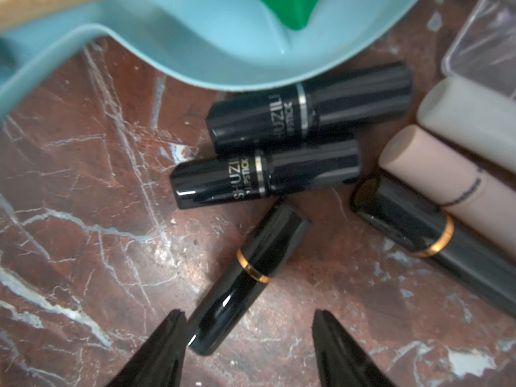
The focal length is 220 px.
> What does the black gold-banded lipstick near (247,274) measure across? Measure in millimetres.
18
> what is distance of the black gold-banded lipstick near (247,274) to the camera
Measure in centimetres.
9.5
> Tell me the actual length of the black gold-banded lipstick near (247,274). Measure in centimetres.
7.7
